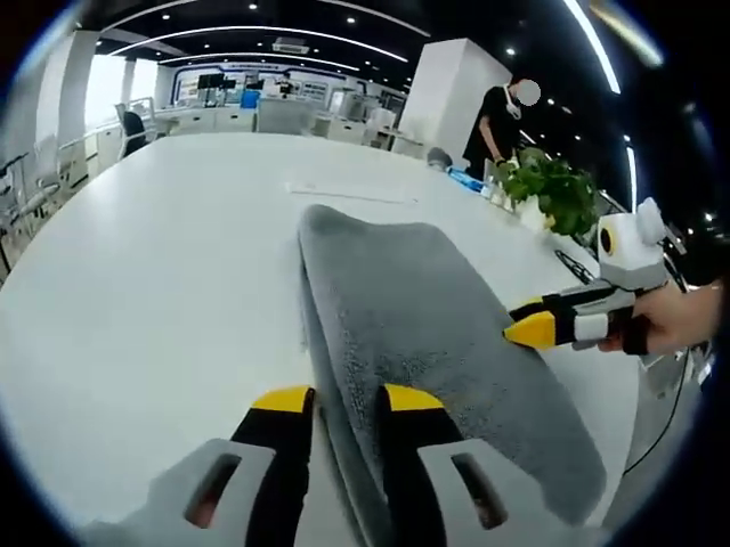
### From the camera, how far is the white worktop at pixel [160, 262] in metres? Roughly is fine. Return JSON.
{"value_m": 0.16}

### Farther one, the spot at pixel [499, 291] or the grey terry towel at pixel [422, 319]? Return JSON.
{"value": "spot at pixel [499, 291]"}

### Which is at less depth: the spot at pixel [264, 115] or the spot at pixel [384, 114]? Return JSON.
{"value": "spot at pixel [264, 115]"}

